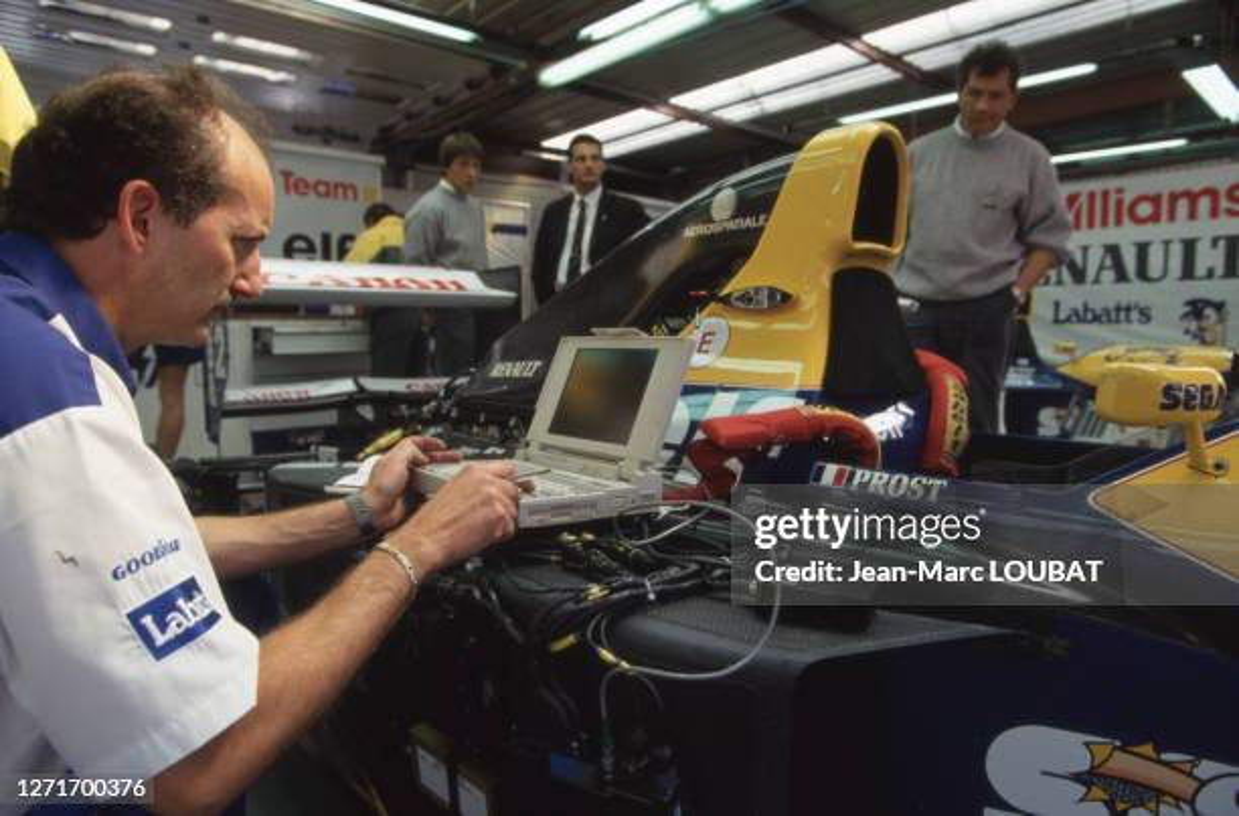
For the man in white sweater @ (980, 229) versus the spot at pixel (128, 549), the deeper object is the man in white sweater @ (980, 229).
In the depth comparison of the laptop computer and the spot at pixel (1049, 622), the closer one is the spot at pixel (1049, 622).
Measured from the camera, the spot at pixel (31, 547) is 0.99 meters away.
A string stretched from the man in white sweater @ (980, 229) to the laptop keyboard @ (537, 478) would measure 1.66 meters.
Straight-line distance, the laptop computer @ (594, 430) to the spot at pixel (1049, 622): 0.69 meters.
